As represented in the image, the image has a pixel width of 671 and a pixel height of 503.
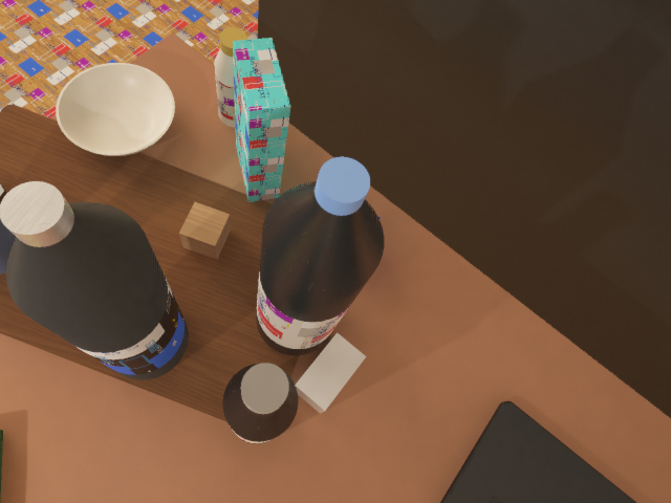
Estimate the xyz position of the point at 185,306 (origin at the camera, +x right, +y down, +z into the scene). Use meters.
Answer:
(-0.169, 0.062, 0.546)

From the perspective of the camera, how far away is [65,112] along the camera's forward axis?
582 mm

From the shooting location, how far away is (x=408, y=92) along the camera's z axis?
0.77 meters

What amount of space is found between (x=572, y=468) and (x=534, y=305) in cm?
45.3

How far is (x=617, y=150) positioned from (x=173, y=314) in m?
0.55

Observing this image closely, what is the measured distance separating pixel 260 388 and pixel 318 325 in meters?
0.12

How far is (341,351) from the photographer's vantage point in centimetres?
52.2

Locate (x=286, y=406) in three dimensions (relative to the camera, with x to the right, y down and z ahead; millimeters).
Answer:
(-37, 115, 365)

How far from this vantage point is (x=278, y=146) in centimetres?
50.9

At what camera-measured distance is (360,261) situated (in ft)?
1.07

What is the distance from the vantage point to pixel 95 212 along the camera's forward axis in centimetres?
29.2

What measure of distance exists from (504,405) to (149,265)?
0.42 m

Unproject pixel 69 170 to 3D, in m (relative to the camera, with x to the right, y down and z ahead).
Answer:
(-0.321, -0.098, 0.583)

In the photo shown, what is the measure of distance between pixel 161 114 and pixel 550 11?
0.47 m

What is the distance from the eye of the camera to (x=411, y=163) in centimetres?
88.5

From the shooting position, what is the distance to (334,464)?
51.3 cm

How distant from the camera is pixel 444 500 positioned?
0.51m
